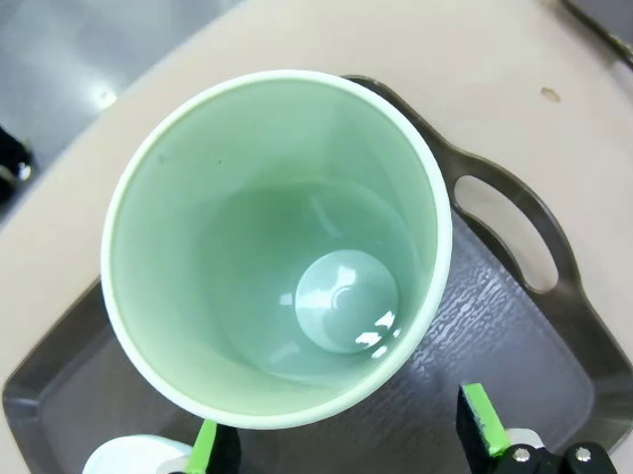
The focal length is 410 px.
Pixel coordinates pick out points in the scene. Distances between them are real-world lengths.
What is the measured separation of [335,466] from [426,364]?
0.080 meters

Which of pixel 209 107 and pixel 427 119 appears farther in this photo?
pixel 427 119

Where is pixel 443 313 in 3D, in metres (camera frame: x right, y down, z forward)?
(0.074, 0.044, 0.230)

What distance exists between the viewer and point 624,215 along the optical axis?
24.3cm

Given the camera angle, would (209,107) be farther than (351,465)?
No

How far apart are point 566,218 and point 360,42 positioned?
0.194 meters

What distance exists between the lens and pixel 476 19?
288 mm

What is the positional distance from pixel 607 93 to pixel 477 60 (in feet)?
0.382

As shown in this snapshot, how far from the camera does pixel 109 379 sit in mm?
236

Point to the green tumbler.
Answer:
(281, 248)

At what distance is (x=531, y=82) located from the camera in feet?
0.890

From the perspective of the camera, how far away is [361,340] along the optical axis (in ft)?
0.613

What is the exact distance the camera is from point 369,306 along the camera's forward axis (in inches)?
7.42

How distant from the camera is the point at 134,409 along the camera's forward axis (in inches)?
9.08

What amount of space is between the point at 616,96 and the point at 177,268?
0.346 metres

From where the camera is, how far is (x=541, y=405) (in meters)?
0.209

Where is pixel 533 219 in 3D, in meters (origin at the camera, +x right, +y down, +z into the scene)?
(0.138, -0.012, 0.239)

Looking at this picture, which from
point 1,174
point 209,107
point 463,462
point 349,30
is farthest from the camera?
point 1,174
